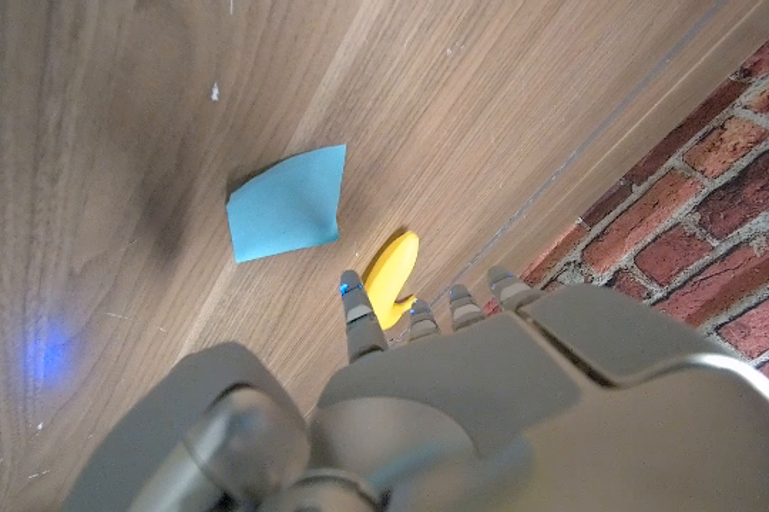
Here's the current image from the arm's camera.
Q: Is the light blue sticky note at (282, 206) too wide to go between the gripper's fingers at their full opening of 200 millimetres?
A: no
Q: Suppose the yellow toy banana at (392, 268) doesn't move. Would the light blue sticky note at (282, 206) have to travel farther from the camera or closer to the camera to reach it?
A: farther
